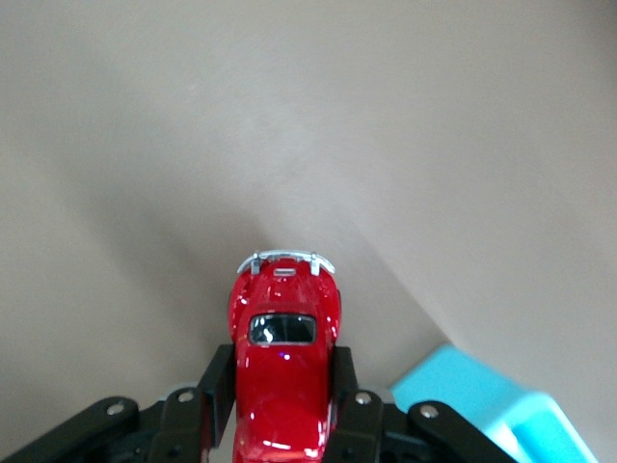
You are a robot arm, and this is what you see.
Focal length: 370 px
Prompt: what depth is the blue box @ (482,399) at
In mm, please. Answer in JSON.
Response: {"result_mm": 221}

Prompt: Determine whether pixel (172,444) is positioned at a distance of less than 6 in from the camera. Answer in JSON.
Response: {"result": true}

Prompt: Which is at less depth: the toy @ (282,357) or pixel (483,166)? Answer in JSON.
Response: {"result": "toy @ (282,357)"}

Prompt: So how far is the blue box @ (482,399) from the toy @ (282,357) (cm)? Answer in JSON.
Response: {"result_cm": 15.1}

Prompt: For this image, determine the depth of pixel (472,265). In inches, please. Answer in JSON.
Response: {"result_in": 11.7}

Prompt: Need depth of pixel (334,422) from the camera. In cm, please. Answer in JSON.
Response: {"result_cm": 13.5}

